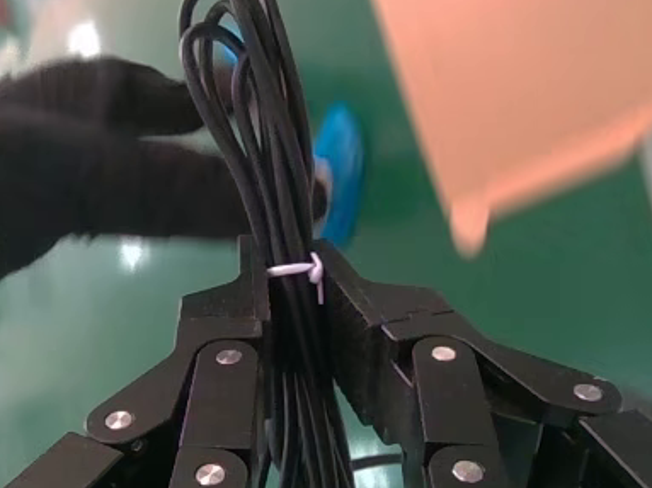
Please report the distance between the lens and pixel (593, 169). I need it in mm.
approx. 484 mm
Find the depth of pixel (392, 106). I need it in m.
approx. 0.647 m
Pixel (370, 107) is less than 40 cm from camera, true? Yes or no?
no
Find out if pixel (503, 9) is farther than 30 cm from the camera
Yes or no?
yes
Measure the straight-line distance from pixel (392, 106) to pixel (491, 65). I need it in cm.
approx. 14.5 cm
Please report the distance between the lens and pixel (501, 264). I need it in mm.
approx. 580 mm
